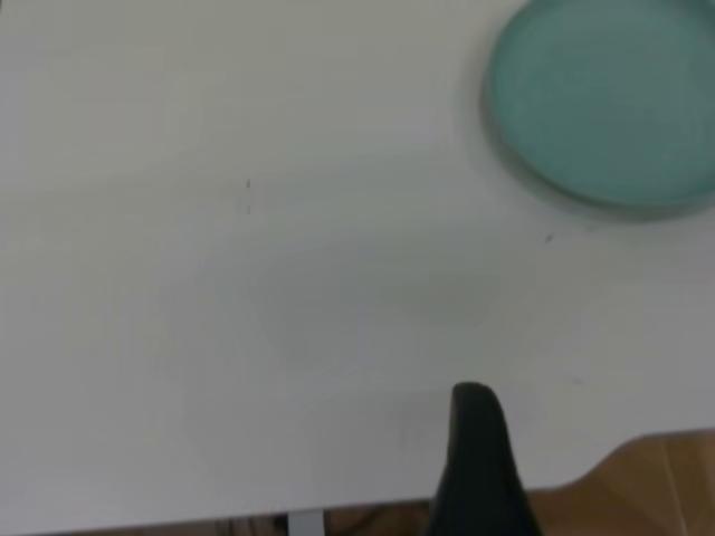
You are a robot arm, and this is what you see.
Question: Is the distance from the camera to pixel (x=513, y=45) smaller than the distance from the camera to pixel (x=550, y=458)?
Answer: nope

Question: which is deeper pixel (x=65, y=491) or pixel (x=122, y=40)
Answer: pixel (x=122, y=40)

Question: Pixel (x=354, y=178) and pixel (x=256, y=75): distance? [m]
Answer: 0.121 m

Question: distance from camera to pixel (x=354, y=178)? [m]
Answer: 0.489 m

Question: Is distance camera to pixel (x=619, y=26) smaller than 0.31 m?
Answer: nope

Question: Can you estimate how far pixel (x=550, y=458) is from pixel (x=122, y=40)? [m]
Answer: 0.448 m

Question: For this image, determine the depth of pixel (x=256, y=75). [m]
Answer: 0.529 m

